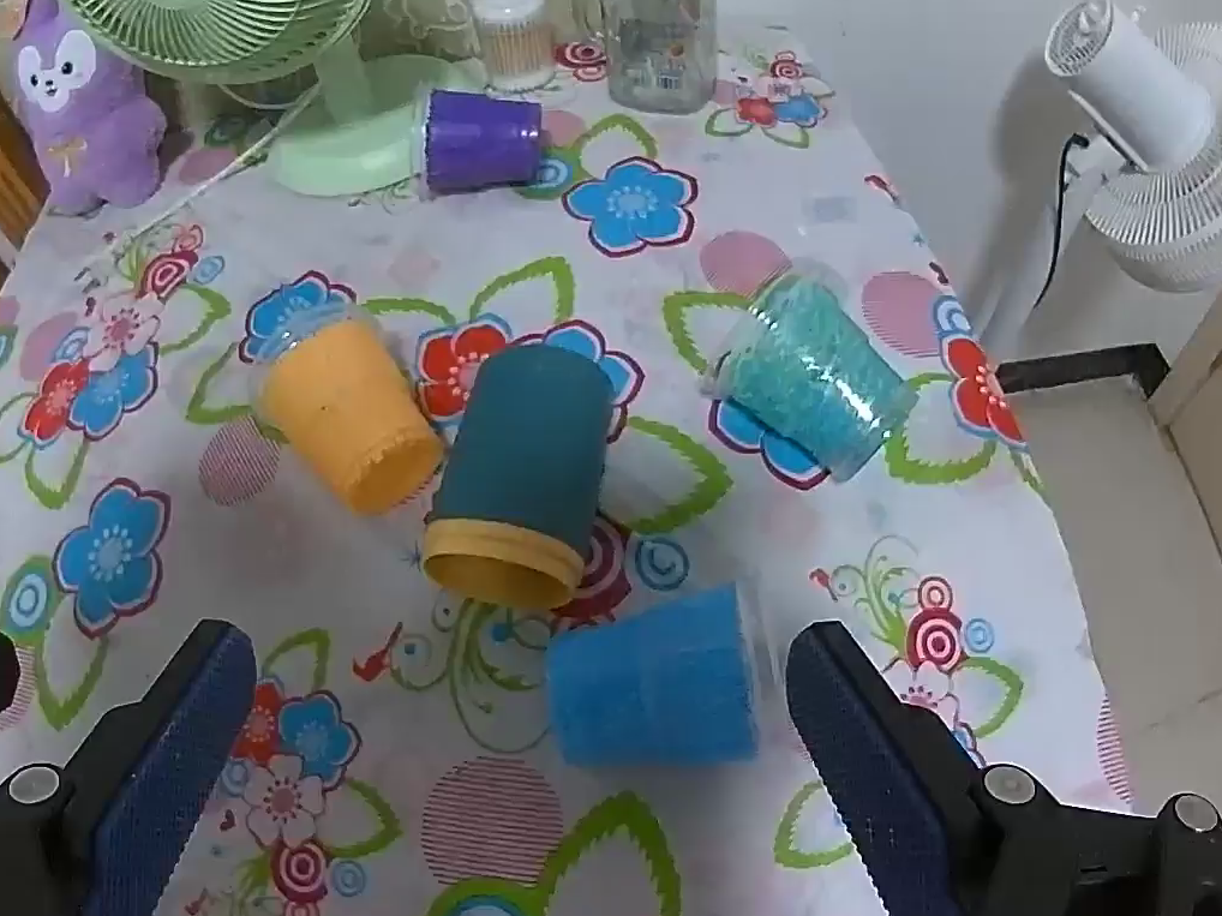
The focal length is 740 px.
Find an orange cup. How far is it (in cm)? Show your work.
Position in the image: (352, 426)
Edges: (298, 344), (408, 500)
Apparent span = sqrt((408 - 298)^2 + (500 - 344)^2) = 191 px
Real span: about 9.1 cm
Depth = focal length * real span / apparent span = 740 * 9.1 / 191 = 35.3 cm
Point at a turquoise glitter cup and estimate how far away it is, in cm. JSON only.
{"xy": [814, 378], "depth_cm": 29.5}
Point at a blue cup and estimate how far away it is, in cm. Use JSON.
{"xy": [652, 678], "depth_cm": 23.5}
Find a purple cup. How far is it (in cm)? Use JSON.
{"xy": [484, 138], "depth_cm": 43.2}
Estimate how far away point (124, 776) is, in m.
0.073
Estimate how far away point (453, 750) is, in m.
0.290
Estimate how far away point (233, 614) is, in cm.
34.0
